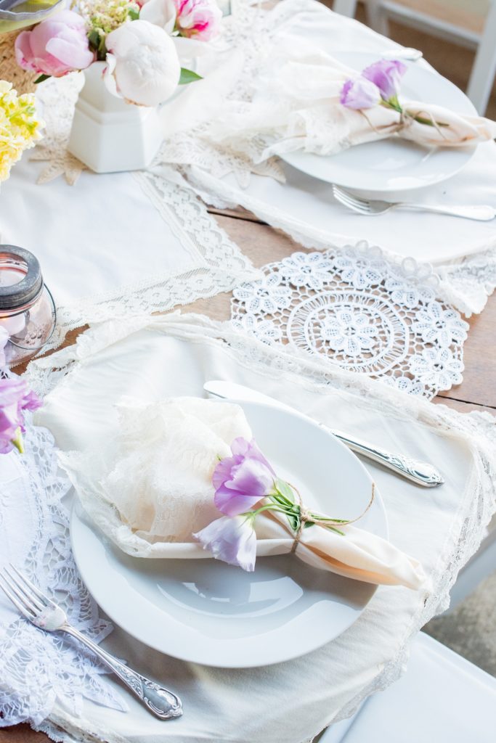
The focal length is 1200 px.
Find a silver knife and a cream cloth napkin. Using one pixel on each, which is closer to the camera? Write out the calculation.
Silver knife: pixel (354, 444), depth ≈ 111.7 cm
Cream cloth napkin: pixel (181, 493), depth ≈ 97.5 cm
Compare the depths: 97.5 < 111.7
Answer: cream cloth napkin
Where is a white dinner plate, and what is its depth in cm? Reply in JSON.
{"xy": [229, 591], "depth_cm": 97.7}
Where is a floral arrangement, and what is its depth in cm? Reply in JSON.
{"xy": [247, 494], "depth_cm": 96.1}
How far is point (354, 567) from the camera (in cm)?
96.3
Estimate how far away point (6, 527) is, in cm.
102.6
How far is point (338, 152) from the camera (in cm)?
143.7
